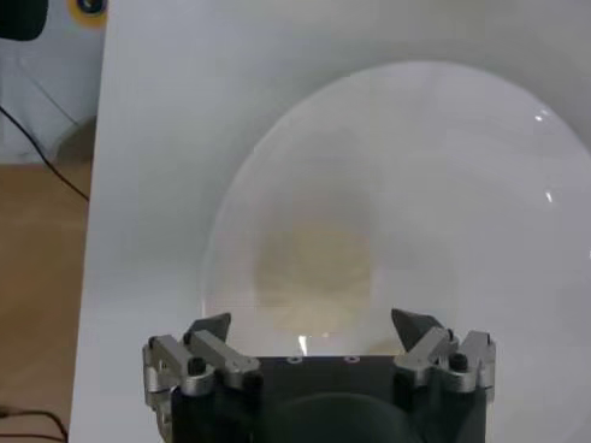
Prompt: I want to know how far the spot at x=568, y=390 is from the camera. (Unit: centimetres) Digits only.
Response: 32.1

Prompt: I want to know how far the spot at x=76, y=314 is from the camera. (Unit: centimetres) Digits only.
Response: 97.8

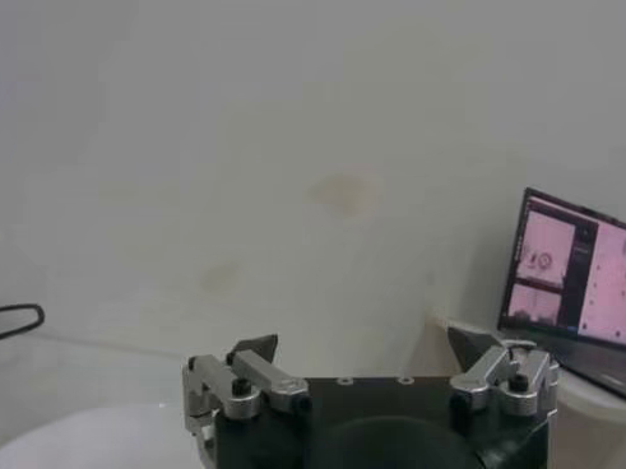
Prompt: I want to know how far the spot at x=411, y=427 is from the camera. (Unit: centimetres) Digits only.
Response: 13.0

Prompt: I want to know how far the spot at x=300, y=63 is from the camera. (Unit: centimetres) Digits only.
Response: 70.1

